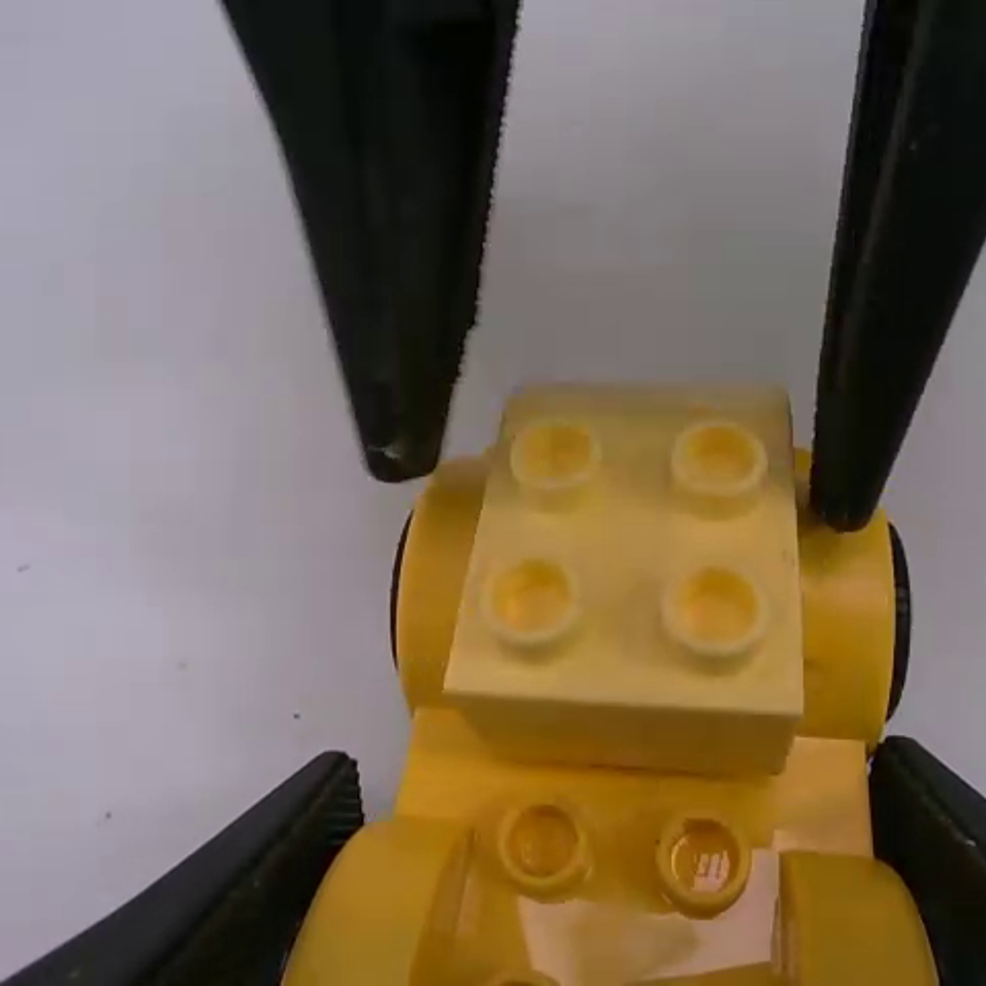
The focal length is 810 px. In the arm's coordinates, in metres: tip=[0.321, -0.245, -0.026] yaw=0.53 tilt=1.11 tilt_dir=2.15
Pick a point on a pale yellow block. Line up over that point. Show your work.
Pale yellow block: at (621, 522)
Going straight down, the gripper lands at: (611, 791)
Error right in the image ~ 0.005 m
Error up in the image ~ 0.016 m
Image right, in the arm's axes = (cos(yaw), sin(yaw)) = (cos(0.53), sin(0.53)) = (0.863, 0.506)
Image up, in the arm's axes = (-sin(yaw), cos(yaw)) = (-0.506, 0.863)
Move = error right * image right + error up * image up = 0.005 * (0.863, 0.506) + 0.016 * (-0.506, 0.863) = (-0.004, 0.016) m
Goal = tip + move = (0.321, -0.245) + (-0.004, 0.016) = (0.317, -0.229) m
Length of the move = sqrt((-0.004)**2 + 0.016**2) = 0.016 m
Already lined up (within 0.02 m)? 0.016 < 0.02, so yes
